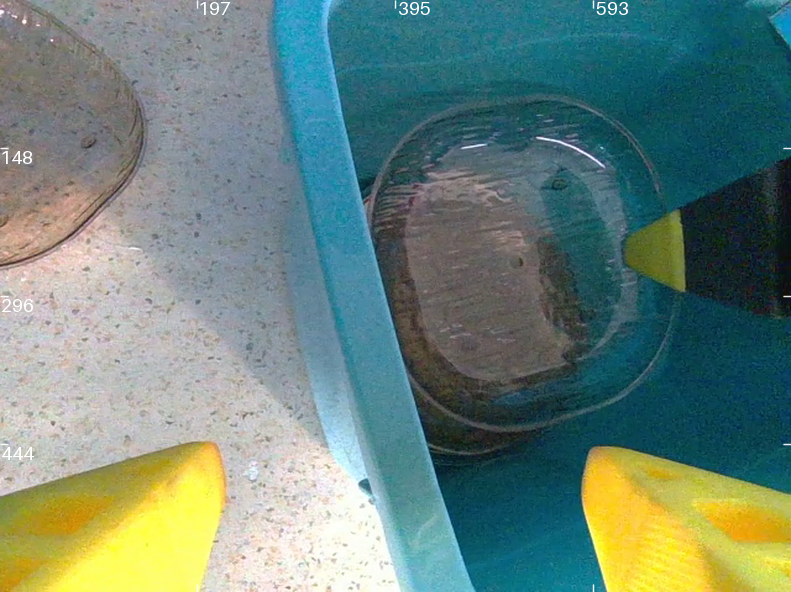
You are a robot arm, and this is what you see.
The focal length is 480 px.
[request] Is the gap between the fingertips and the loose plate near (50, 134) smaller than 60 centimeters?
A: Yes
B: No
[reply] A
